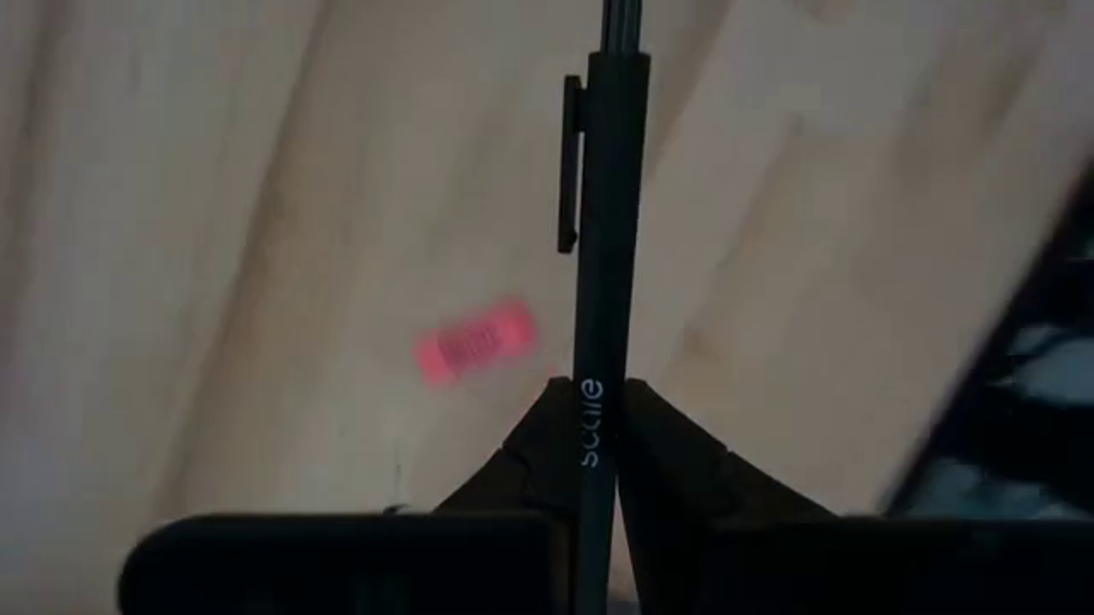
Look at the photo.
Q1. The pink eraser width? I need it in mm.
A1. Approx. 21 mm.

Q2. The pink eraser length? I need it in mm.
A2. Approx. 52 mm.

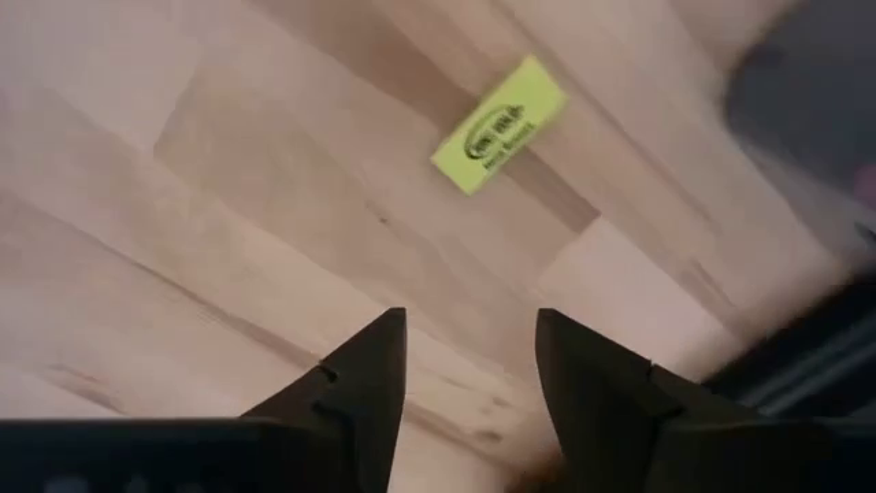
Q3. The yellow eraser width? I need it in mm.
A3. Approx. 22 mm.

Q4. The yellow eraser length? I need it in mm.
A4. Approx. 51 mm.

